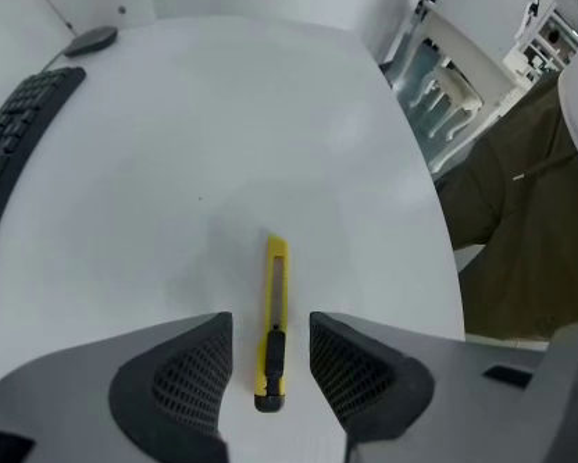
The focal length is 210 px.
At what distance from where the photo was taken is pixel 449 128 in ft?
4.426

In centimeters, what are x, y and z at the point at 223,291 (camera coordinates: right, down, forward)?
(-3.9, 3.6, 11.9)

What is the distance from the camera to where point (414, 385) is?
0.166 feet

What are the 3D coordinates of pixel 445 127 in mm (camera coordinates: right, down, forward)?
(1270, -796, 1367)

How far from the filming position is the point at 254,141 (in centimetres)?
15.6

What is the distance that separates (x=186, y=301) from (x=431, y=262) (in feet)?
0.580

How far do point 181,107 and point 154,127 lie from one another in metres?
0.031

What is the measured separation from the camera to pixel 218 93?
0.553 feet

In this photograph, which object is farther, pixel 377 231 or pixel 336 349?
pixel 377 231

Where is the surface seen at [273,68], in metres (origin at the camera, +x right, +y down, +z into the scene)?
(-0.015, -0.182, 0.194)

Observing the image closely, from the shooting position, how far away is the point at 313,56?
21.8 centimetres

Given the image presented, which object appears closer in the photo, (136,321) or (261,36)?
(136,321)

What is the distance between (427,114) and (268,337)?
2000mm

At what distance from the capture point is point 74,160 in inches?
4.79

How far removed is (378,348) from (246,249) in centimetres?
8.9

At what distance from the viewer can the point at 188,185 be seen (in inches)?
5.31

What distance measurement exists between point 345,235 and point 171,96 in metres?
0.202

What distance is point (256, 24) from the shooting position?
23.5cm

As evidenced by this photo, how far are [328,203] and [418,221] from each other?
8.0 centimetres

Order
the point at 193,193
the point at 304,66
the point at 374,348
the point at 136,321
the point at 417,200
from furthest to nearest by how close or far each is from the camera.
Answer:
the point at 304,66 > the point at 417,200 > the point at 193,193 > the point at 136,321 > the point at 374,348

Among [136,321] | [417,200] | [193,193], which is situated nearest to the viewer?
[136,321]

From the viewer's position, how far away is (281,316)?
0.380ft

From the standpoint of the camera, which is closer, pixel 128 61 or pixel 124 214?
pixel 124 214
